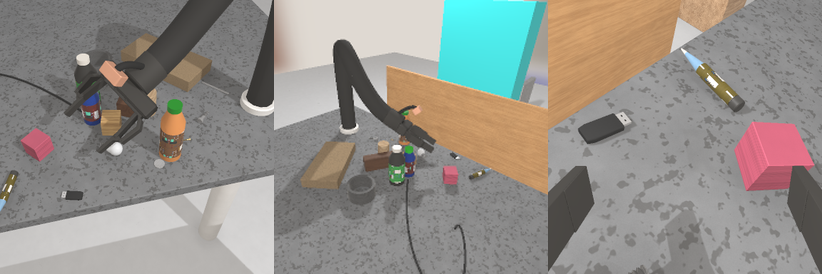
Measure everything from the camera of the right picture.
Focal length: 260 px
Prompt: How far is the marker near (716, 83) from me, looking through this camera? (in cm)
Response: 29.9 cm.

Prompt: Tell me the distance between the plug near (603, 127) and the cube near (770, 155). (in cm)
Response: 14.6 cm.

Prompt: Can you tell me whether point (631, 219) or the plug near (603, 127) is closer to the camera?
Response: Point (631, 219).

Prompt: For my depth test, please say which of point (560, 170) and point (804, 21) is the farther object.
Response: Point (804, 21).

